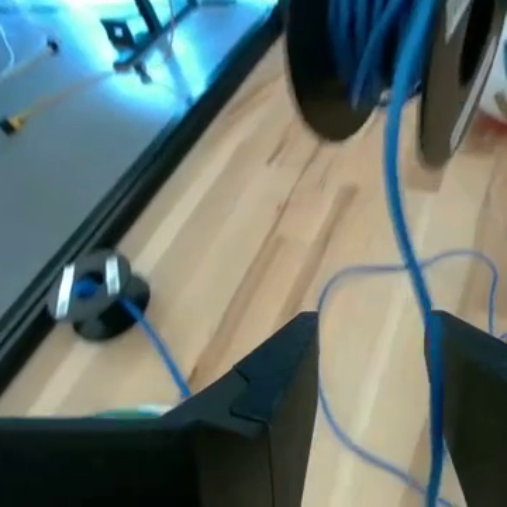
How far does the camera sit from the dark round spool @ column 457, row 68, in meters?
0.11 meters
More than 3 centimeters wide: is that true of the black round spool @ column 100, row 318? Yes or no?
yes
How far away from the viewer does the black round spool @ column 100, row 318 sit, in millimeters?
355 millimeters
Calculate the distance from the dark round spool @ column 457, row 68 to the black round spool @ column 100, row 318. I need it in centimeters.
33 centimeters
